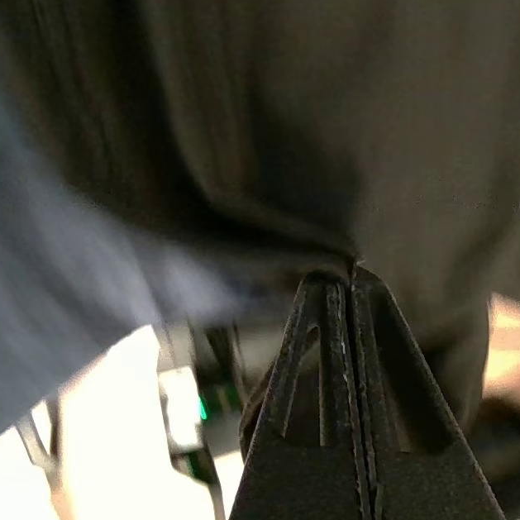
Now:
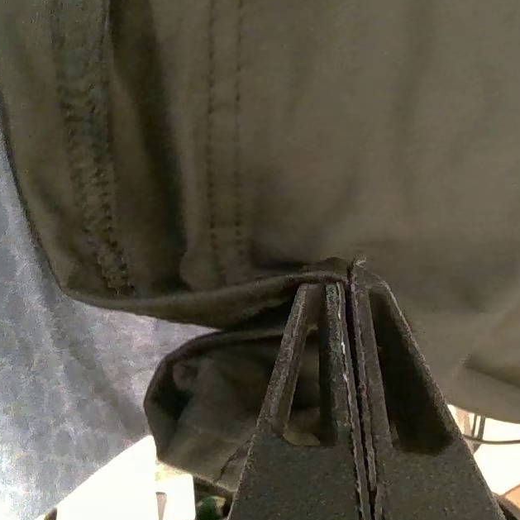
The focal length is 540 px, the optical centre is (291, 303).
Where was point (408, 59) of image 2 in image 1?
out of view
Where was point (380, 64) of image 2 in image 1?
out of view
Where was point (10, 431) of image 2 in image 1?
out of view
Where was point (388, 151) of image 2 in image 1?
out of view
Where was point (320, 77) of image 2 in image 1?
out of view
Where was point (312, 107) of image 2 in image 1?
out of view
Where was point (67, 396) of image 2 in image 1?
out of view
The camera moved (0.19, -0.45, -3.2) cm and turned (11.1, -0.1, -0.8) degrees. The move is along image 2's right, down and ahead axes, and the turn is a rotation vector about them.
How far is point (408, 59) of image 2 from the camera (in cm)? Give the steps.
Match in image 1: out of view, so can't triangulate
Estimated depth ≈ 12.0 cm
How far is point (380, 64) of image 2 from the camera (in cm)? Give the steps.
Match in image 1: out of view, so can't triangulate
Estimated depth ≈ 11.8 cm
